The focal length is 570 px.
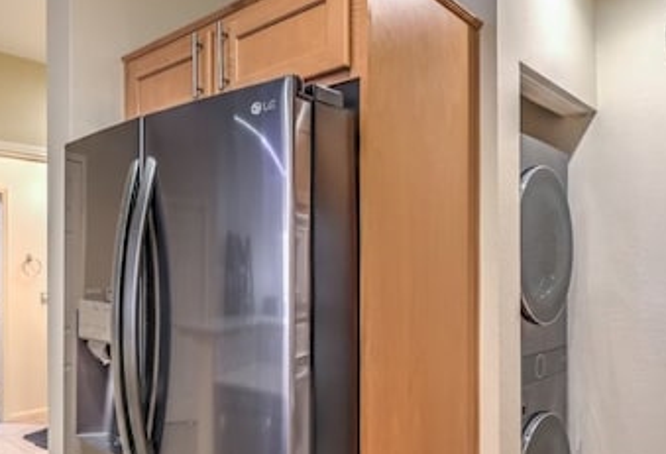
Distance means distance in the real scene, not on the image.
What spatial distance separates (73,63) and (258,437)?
139cm

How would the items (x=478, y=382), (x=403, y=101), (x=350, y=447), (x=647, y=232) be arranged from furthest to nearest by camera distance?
(x=647, y=232) > (x=478, y=382) > (x=403, y=101) > (x=350, y=447)

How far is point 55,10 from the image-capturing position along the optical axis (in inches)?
75.9

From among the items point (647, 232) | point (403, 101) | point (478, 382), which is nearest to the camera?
point (403, 101)

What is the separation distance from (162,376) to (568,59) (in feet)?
6.20

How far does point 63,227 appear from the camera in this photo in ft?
5.85

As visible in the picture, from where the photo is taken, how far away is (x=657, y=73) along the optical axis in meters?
2.56

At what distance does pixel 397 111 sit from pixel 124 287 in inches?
31.2

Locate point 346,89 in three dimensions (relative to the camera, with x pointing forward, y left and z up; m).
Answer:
(1.38, -0.02, 0.31)

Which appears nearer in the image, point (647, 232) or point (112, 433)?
point (112, 433)

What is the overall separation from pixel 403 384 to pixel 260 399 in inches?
16.1

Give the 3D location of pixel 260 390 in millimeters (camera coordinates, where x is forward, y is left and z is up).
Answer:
(1174, 157, -347)

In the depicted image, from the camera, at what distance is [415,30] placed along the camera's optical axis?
60.8 inches

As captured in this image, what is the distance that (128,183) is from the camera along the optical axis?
1447mm

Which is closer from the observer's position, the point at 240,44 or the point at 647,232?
the point at 240,44

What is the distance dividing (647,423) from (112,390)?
214cm

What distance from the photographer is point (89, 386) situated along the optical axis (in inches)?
59.5

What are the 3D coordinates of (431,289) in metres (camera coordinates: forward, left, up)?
(1.58, -0.25, -0.17)

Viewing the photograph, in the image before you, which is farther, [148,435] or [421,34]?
[421,34]

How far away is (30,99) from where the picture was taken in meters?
3.24

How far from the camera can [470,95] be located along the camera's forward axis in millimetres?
1858

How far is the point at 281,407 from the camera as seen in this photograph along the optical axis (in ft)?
3.76

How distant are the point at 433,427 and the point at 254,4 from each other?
1.21 metres
